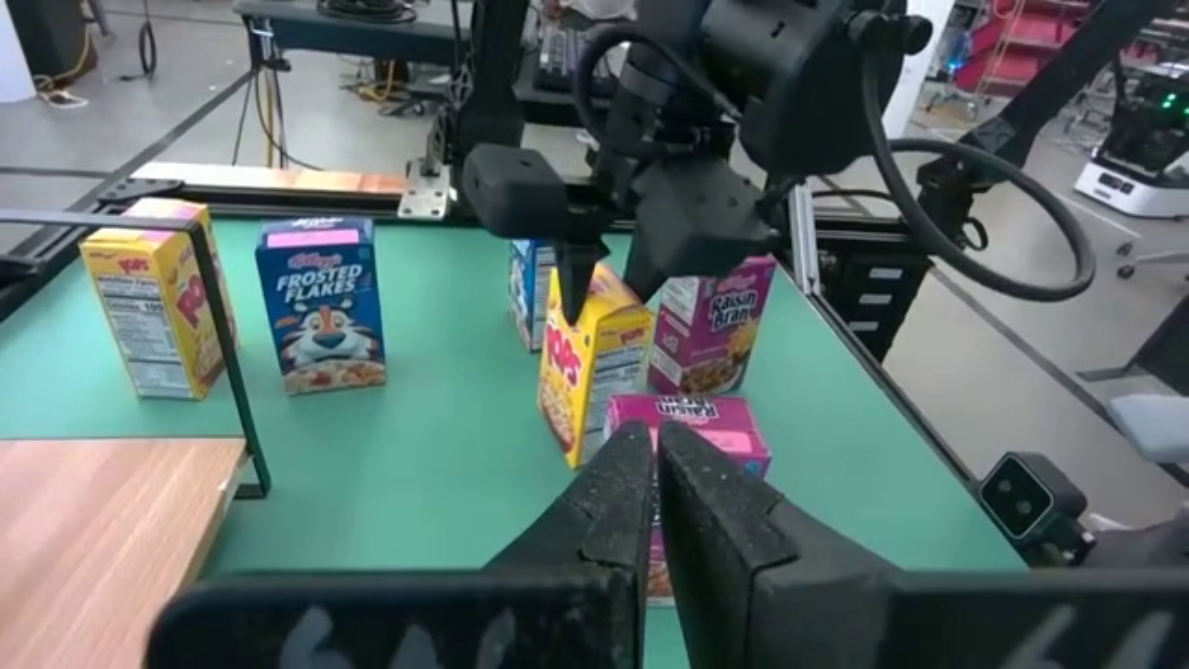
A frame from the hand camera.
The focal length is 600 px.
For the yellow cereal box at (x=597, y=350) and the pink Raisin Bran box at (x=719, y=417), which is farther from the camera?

The yellow cereal box

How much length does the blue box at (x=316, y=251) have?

12.6 cm

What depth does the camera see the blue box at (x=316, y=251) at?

38.8 cm

